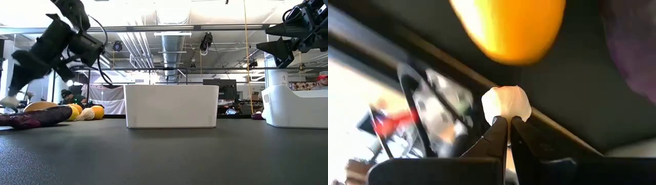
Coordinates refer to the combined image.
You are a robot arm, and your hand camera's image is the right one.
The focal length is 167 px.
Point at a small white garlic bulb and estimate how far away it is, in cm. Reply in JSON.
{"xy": [506, 104], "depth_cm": 11.2}
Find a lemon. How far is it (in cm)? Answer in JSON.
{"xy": [508, 28], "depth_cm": 8.0}
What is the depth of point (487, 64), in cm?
16.8
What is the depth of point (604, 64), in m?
0.143
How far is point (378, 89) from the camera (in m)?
0.206
